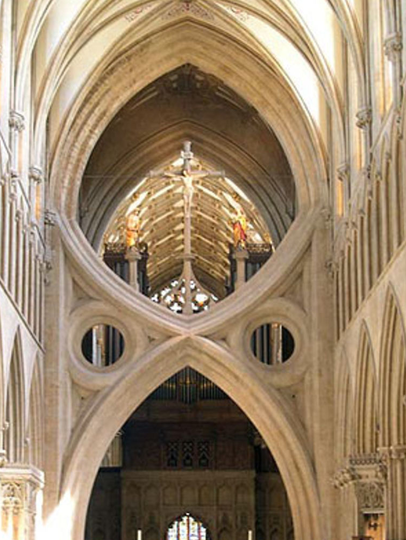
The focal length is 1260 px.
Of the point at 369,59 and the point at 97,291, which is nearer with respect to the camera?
the point at 369,59

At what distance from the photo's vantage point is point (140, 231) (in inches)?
1808

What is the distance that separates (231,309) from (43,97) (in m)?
7.50

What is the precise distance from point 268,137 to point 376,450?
13.3 m

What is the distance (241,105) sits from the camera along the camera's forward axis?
123 ft

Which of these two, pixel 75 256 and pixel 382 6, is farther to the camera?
pixel 75 256

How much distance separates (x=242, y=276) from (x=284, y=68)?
579 cm

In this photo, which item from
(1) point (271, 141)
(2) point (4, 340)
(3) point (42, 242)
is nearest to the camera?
(2) point (4, 340)

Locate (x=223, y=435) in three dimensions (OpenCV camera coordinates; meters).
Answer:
(0.75, 5.94, 44.97)

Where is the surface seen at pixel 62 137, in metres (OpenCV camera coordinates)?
(-3.67, -3.45, 32.77)

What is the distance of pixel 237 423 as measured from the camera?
44992mm

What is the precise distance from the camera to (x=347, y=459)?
2942cm

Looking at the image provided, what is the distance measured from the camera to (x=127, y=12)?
32025 mm

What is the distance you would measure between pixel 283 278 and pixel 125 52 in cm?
736

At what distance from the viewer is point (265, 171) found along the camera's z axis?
3881 cm

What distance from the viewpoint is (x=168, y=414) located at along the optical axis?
45.2 metres

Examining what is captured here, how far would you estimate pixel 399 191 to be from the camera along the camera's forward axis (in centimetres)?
2349

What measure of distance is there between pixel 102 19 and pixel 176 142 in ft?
26.9

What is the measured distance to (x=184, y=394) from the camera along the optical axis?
45.4 meters

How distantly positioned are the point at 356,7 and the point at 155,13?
7198 millimetres

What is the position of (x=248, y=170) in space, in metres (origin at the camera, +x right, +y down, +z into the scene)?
(1.42, -3.08, 39.11)

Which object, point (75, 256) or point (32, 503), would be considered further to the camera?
point (75, 256)

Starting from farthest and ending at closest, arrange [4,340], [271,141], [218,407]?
[218,407]
[271,141]
[4,340]
